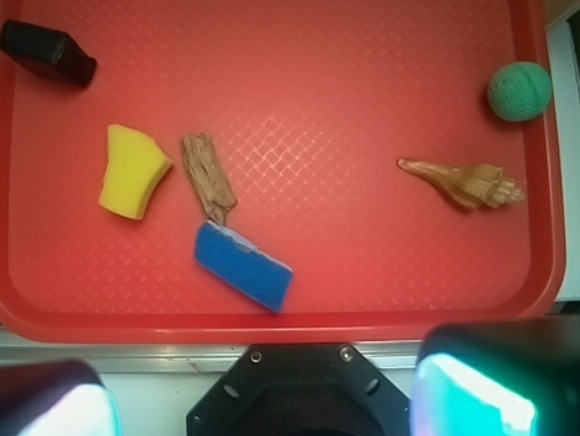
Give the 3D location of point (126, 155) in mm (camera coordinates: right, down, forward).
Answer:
(-104, -40, 254)

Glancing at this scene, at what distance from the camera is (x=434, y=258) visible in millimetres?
291

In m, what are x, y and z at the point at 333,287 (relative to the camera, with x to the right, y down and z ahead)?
(0.030, 0.048, 0.283)

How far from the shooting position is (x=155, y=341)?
262 mm

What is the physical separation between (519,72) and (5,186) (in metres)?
0.369

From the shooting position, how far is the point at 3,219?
268 mm

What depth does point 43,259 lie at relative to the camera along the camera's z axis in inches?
10.63

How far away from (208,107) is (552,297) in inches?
10.95

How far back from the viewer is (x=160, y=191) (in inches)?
11.04

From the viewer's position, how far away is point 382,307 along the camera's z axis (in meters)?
0.284

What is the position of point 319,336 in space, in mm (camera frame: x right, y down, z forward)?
(20, 79, 267)

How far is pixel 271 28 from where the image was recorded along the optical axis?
301mm

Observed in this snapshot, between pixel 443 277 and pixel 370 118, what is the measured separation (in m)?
0.125

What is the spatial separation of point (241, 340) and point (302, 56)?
20.7 cm

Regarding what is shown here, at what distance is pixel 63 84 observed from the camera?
285 mm

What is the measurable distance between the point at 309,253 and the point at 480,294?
12.7 centimetres

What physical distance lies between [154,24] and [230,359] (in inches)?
9.74

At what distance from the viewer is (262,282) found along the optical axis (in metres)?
0.264
